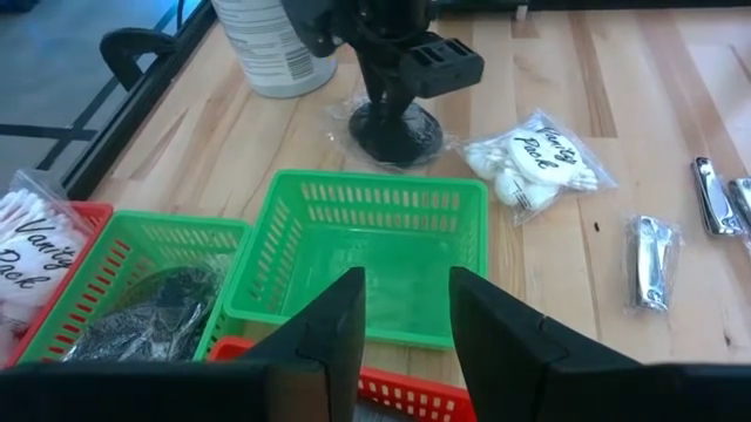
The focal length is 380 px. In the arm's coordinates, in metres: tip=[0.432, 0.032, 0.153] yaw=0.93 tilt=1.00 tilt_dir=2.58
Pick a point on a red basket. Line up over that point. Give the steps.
Red basket: pixel (431, 400)
Where the gripper would land: (426, 376)
Gap right in the picture ≈ 0.001 m
Gap up in the picture ≈ -0.010 m
Picture right, in the arm's axes = (cos(yaw), sin(yaw)) = (cos(0.93), sin(0.93)) = (0.598, 0.802)
Picture up, in the arm's axes = (-sin(yaw), cos(yaw)) = (-0.802, 0.598)
Move = gap right × picture right + gap up × picture up = 0.001 × (0.598, 0.802) + (-0.010) × (-0.802, 0.598) = (0.009, -0.005) m
Target = tip + move = (0.432, 0.032) + (0.009, -0.005) = (0.441, 0.027) m
Length of the move = √(0.009² + (-0.005)²) = 0.010 m
Lined up to begin with (within 0.02 m)? 0.010 < 0.02, so yes
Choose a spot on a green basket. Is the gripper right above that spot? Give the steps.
Green basket: pixel (394, 224)
Where the gripper would land: (426, 376)
Gap right in the picture ≈ -0.016 m
Gap up in the picture ≈ 0.124 m
Picture right, in the arm's axes = (cos(yaw), sin(yaw)) = (cos(0.93), sin(0.93)) = (0.598, 0.802)
Picture up, in the arm's axes = (-sin(yaw), cos(yaw)) = (-0.802, 0.598)
Move = gap right × picture right + gap up × picture up = -0.016 × (0.598, 0.802) + 0.124 × (-0.802, 0.598) = (-0.109, 0.061) m
Target = tip + move = (0.432, 0.032) + (-0.109, 0.061) = (0.323, 0.093) m
Length of the move = √((-0.109)² + 0.061²) = 0.125 m
Lined up (within 0.02 m)? 0.125 ≥ 0.02, so no
